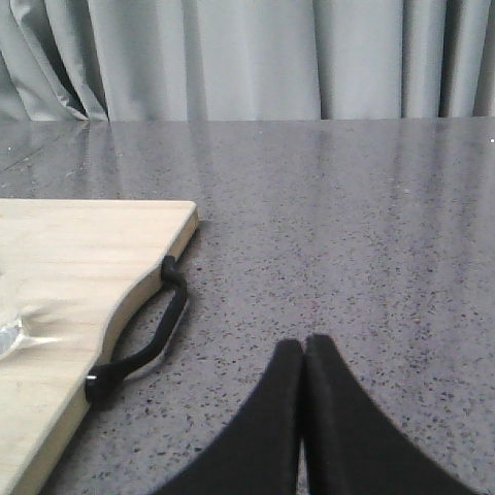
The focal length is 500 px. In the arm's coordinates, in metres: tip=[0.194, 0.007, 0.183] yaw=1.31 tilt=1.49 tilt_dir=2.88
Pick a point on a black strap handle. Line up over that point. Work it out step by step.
Black strap handle: at (105, 376)
Spot straight below the gripper: below the picture
Gap right in the picture ≈ -0.083 m
Gap up in the picture ≈ 0.076 m
Picture right, in the arm's axes = (cos(yaw), sin(yaw)) = (cos(1.31), sin(1.31)) = (0.258, 0.966)
Picture up, in the arm's axes = (-sin(yaw), cos(yaw)) = (-0.966, 0.258)
Move = gap right × picture right + gap up × picture up = -0.083 × (0.258, 0.966) + 0.076 × (-0.966, 0.258) = (-0.095, -0.061) m
New position = tip + move = (0.194, 0.007) + (-0.095, -0.061) = (0.099, -0.054) m
Length of the move = √((-0.095)² + (-0.061)²) = 0.113 m
Lined up before moving (within 0.02 m)? 0.113 ≥ 0.02, so no
